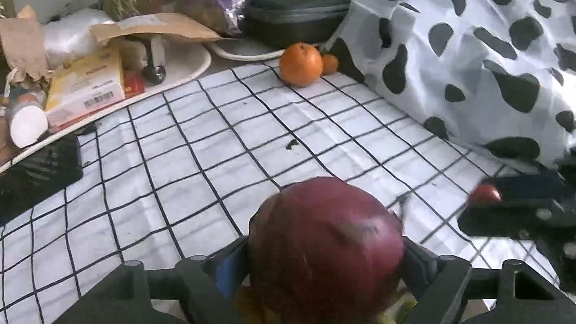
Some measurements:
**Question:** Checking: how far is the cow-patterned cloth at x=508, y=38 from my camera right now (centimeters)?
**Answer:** 37.2 cm.

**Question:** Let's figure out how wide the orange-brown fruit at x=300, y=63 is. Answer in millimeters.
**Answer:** 50 mm.

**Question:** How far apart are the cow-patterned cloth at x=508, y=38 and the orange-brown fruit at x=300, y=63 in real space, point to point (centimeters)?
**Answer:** 32.6 cm.

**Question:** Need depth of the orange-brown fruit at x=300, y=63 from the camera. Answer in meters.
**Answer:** 0.326 m.

